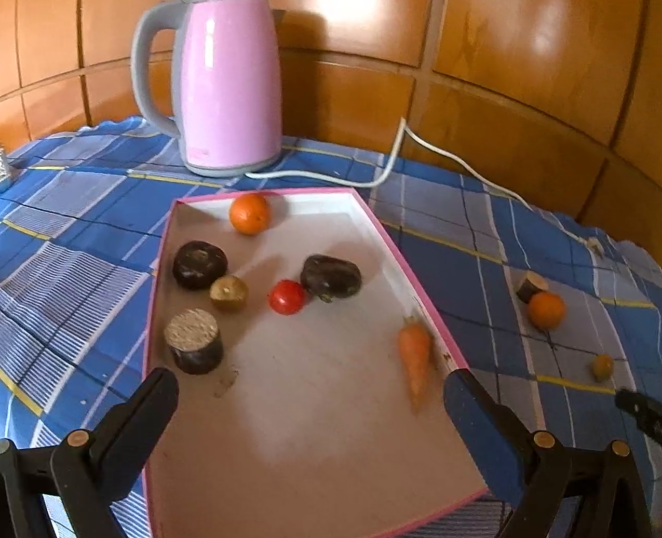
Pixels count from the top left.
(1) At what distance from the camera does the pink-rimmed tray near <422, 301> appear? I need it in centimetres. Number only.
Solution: 22.5
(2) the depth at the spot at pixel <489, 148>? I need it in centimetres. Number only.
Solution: 47.2
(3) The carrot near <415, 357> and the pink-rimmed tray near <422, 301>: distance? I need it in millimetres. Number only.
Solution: 43
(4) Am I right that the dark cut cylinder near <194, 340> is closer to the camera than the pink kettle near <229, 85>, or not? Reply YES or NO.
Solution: YES
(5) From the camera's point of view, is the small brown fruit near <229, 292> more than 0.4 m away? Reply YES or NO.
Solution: NO
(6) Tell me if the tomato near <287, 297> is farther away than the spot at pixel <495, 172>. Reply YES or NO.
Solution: NO
